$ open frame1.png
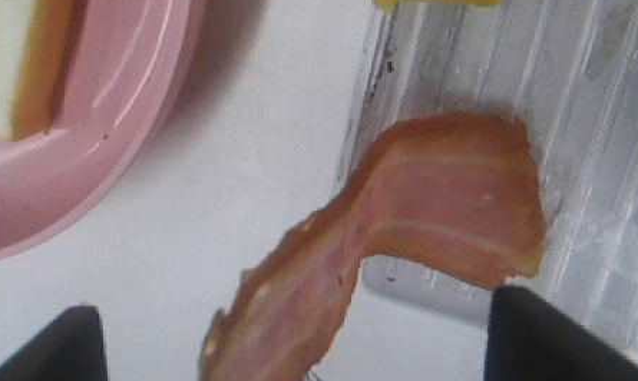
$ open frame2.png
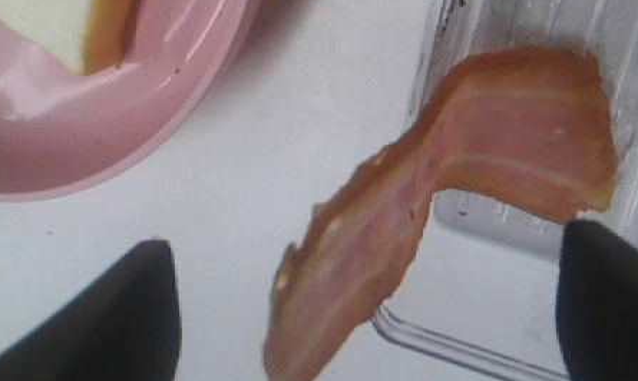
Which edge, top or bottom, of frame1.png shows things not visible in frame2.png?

top

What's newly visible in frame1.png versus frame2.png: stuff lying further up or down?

up

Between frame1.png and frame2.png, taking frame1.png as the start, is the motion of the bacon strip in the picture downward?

no

